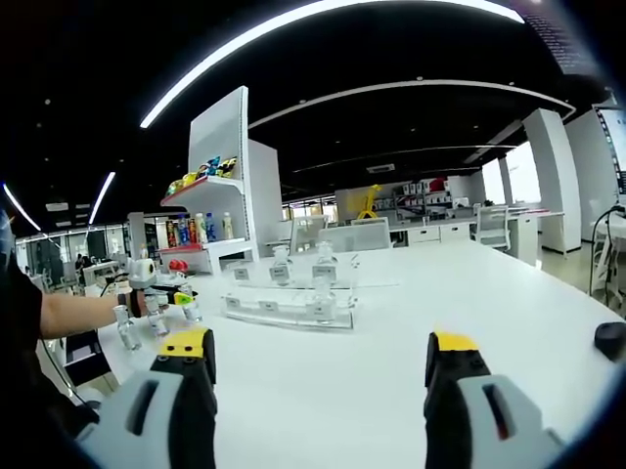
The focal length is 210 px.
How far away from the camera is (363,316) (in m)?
0.398

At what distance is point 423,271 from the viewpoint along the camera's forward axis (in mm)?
623

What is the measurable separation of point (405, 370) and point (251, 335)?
0.941ft

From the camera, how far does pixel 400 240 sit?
2.548 meters

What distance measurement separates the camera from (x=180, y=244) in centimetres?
112.1

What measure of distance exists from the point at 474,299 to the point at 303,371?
371mm

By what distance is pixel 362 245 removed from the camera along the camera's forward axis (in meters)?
1.264

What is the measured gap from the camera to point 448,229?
2.124 metres

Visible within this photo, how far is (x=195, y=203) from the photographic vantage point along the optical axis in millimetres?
1368

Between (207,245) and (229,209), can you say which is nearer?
(207,245)

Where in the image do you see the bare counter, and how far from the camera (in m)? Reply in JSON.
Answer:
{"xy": [411, 313], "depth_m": 0.367}

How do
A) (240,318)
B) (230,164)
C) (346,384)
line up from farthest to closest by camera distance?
(230,164), (240,318), (346,384)

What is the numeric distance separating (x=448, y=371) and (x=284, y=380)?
9.27 inches

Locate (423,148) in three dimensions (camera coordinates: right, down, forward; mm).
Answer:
(2645, -2294, 4572)

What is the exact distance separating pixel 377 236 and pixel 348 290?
908 millimetres

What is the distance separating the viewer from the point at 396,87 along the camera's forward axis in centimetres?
229.9

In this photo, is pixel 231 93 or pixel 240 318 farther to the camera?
pixel 231 93

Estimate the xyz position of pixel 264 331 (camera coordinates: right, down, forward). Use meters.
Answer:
(-0.114, 0.193, 0.372)
